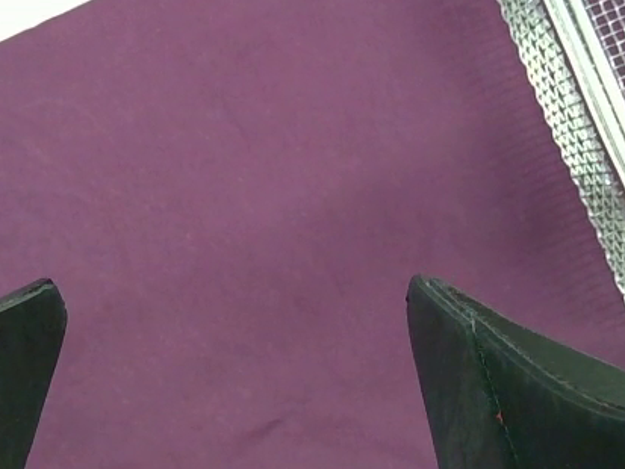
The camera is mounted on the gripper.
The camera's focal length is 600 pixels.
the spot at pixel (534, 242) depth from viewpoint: 28.4 centimetres
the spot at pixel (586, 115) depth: 22.9 centimetres
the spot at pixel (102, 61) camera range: 29.6 centimetres
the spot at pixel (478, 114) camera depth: 28.4 centimetres
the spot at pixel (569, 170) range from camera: 28.2 centimetres
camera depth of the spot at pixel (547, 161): 28.3 centimetres
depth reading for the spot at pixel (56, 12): 29.8 centimetres
